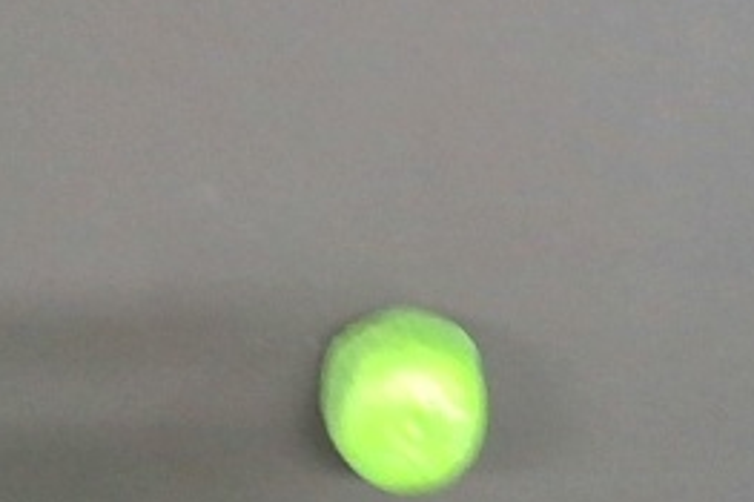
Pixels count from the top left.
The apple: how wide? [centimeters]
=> 7.3 centimeters
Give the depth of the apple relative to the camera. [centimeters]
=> 46.4 centimeters
